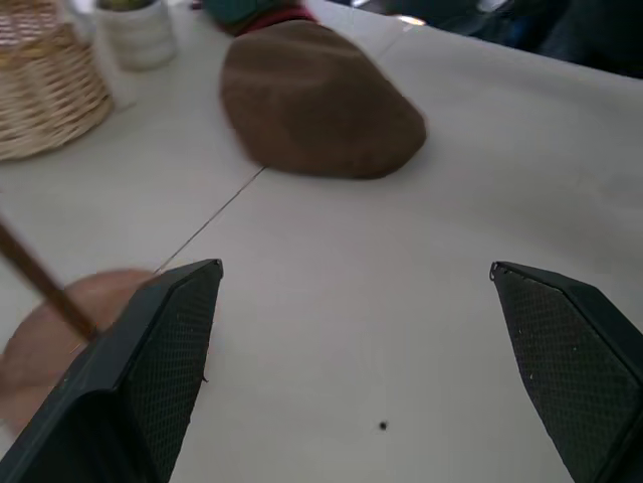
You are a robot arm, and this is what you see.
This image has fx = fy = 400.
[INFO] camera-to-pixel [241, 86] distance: 44 cm
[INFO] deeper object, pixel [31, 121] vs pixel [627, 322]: pixel [31, 121]
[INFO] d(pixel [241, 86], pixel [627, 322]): 45 cm
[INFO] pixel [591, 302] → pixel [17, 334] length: 37 cm
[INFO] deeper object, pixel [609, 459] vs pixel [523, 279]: pixel [523, 279]
